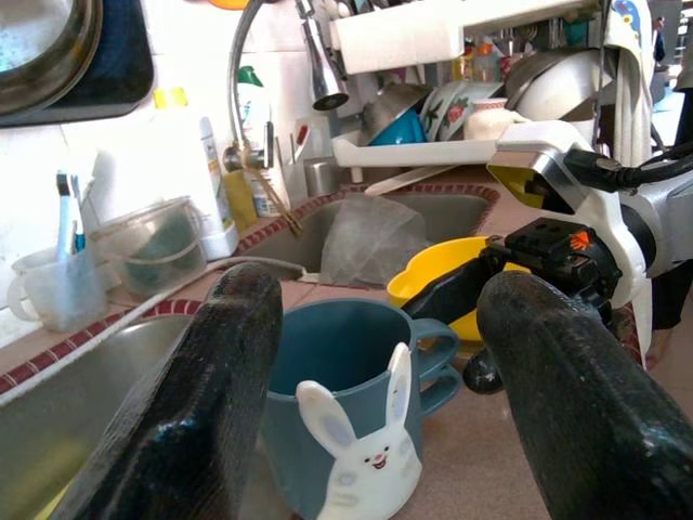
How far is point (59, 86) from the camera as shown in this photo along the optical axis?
0.436 meters

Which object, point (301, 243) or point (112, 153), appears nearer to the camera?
point (112, 153)

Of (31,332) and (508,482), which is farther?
(31,332)

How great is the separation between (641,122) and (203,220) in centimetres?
64.2

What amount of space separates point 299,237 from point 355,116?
336 mm

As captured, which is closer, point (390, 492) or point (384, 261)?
point (390, 492)

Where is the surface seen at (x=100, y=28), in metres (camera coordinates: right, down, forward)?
(-0.261, -0.240, 0.458)

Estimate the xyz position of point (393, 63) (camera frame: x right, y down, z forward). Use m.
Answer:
(0.078, -0.339, 0.761)

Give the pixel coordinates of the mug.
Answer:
(347, 413)

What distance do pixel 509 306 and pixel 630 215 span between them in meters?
0.197

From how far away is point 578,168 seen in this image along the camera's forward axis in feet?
0.676

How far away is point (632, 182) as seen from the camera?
0.189 m

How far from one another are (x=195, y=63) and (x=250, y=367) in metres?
0.693

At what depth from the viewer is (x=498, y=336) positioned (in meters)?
0.095

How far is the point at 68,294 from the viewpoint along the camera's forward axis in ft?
1.477

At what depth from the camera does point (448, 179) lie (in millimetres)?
837

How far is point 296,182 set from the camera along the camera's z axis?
0.785m

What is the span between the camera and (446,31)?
0.695 m
